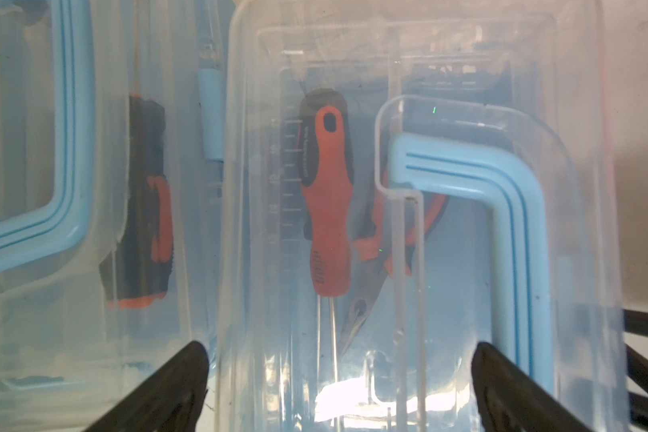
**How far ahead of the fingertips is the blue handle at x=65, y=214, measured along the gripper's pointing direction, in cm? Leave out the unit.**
3.0

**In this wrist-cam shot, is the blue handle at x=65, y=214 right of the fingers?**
No.

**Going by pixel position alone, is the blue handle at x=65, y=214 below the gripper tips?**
No.

